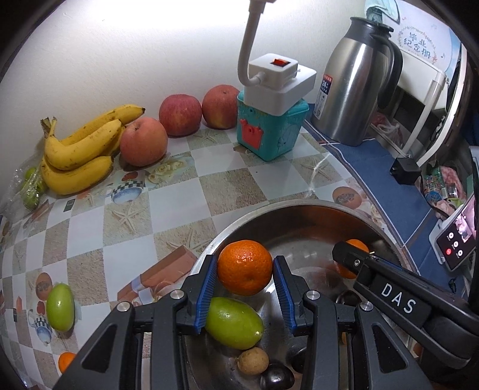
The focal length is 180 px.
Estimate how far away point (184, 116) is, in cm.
24.8
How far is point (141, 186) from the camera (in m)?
0.21
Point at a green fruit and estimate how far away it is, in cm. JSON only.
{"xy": [233, 324], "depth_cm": 11.0}
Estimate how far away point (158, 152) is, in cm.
22.6
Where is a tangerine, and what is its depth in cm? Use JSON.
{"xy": [245, 263], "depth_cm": 10.9}
